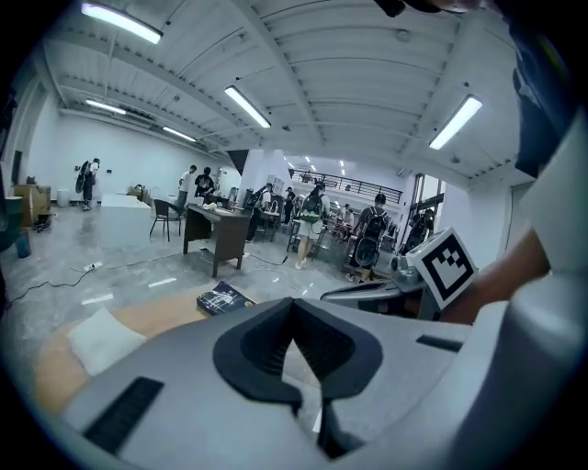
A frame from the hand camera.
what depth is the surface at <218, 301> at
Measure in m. 0.550 m
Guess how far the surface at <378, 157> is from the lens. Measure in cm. 266.3 cm
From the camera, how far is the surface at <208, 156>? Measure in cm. 429.5 cm
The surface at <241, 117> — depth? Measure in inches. 106.7 in
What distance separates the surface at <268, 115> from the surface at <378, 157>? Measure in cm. 261.8 cm
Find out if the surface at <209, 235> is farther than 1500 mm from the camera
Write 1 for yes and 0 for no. 1
